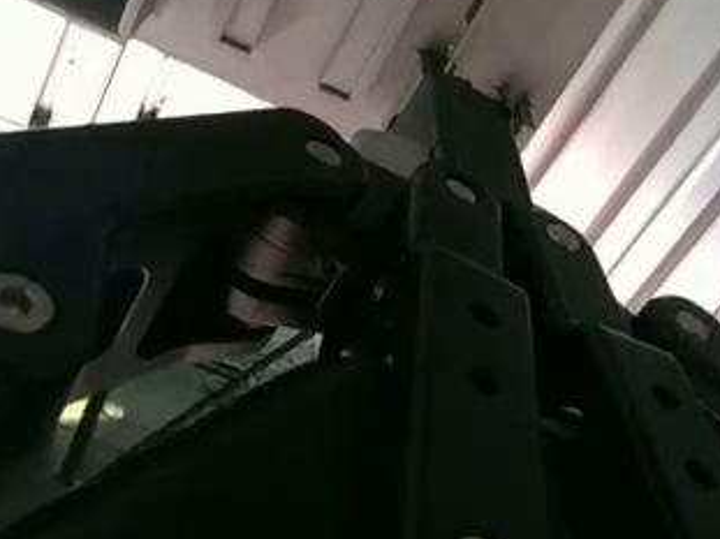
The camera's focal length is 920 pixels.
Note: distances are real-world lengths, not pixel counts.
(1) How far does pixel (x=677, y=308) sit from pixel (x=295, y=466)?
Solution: That's roughly 70 millimeters.
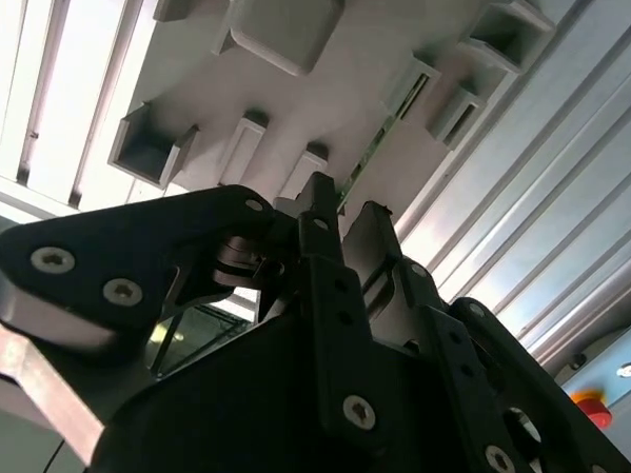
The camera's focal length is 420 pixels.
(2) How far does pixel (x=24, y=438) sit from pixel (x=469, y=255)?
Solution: That's roughly 1451 millimeters.
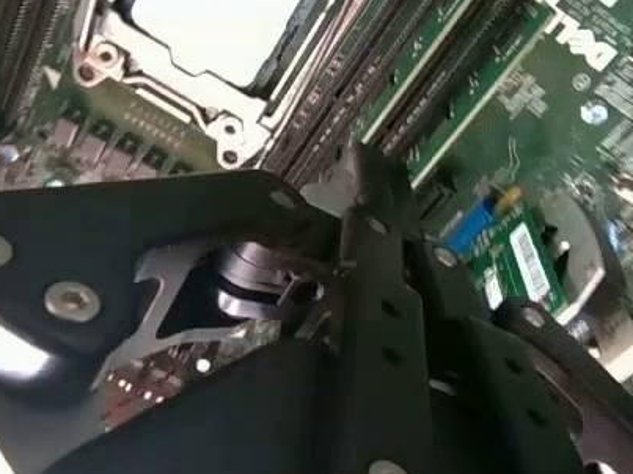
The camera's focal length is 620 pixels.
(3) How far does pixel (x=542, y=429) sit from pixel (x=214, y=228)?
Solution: That's roughly 58 millimeters.
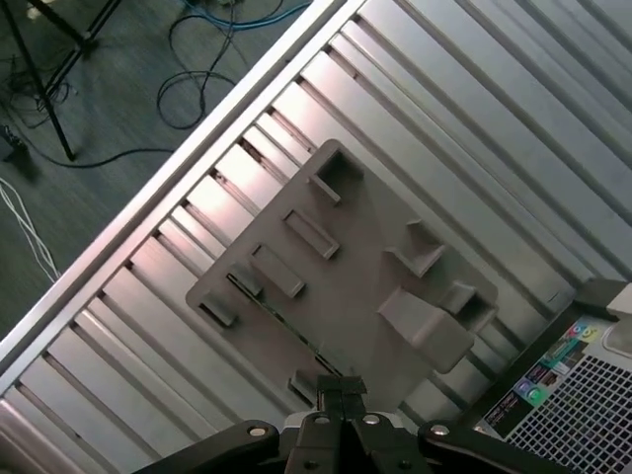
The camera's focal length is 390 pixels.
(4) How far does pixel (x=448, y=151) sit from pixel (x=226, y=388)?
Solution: That's roughly 309 millimeters.
